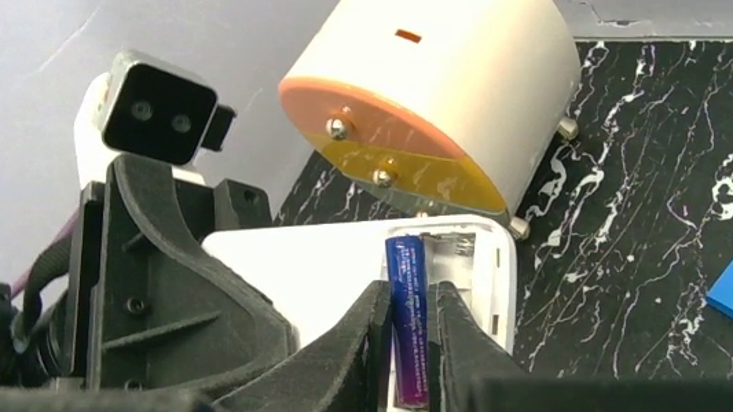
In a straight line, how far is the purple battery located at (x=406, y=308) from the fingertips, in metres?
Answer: Around 0.006 m.
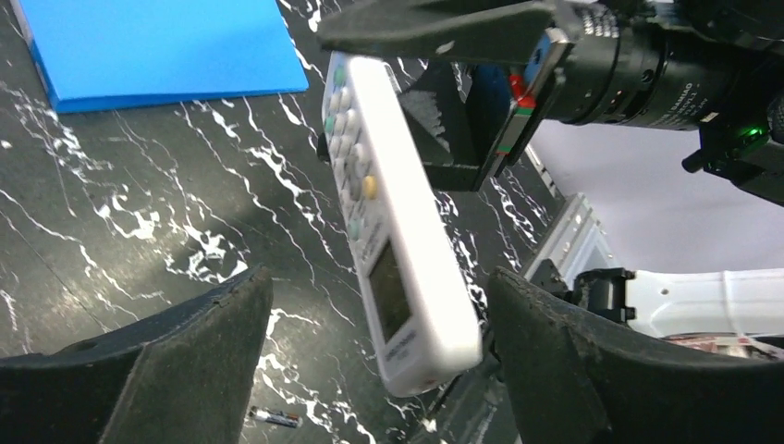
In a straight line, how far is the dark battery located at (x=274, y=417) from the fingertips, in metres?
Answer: Around 0.250 m.
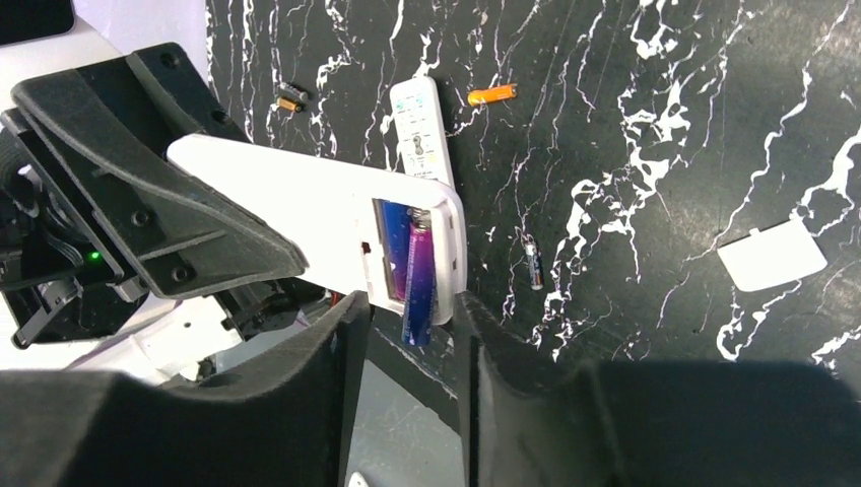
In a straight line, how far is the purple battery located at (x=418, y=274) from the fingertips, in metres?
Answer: Around 0.011 m.
